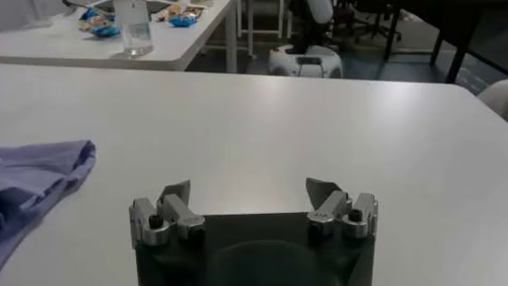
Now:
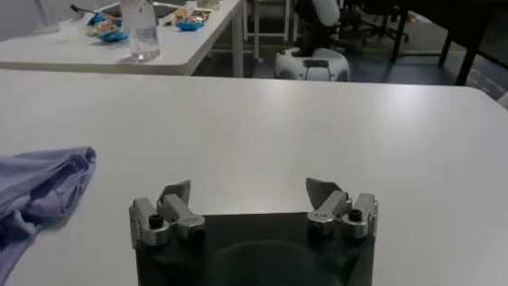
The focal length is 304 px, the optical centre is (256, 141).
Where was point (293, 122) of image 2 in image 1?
[283, 117]
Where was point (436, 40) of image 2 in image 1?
[427, 39]
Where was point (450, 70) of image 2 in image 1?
[441, 69]
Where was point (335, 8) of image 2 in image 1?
[329, 6]
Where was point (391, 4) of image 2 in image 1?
[384, 2]
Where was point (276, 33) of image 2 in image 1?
[270, 30]
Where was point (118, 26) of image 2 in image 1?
[111, 21]
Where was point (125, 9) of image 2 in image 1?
[118, 4]
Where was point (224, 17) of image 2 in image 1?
[217, 14]
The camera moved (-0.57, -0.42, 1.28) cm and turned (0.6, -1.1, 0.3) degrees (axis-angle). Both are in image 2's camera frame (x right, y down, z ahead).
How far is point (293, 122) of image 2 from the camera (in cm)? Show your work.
Same point in image 1: (283, 117)
Lens distortion: small
Corrected for the turn = (283, 117) rotated by (-0.6, 1.1, -0.3) degrees = (289, 120)
Parallax in x = 289 - 293 = -4 px, too small to triangulate
Estimated depth ~ 46.4 cm
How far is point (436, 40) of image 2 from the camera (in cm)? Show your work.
Same point in image 1: (427, 39)
Lens distortion: small
Corrected for the turn = (427, 39) rotated by (-0.6, 1.1, -0.3) degrees = (434, 41)
Parallax in x = 434 - 436 = -2 px, too small to triangulate
Estimated depth ~ 340.8 cm
